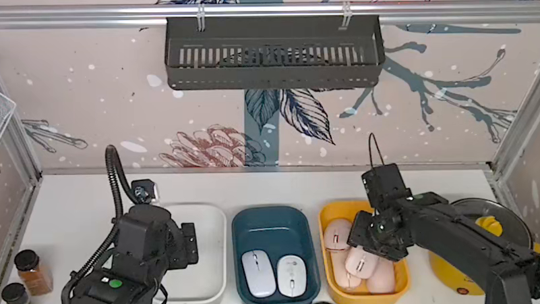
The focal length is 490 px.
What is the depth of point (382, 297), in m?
0.984
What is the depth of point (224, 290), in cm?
94.2
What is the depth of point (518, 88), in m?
1.100
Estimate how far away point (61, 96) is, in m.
1.117
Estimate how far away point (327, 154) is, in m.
1.256
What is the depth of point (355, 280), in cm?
100.3
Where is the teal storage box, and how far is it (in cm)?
(276, 247), 106.1 cm
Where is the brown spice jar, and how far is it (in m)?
(34, 277), 0.964 m
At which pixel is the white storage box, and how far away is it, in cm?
(199, 284), 100.3 cm
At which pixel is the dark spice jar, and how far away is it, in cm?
(15, 296), 89.2 cm
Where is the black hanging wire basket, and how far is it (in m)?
(330, 58), 1.072 m
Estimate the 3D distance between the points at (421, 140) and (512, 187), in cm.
27.2
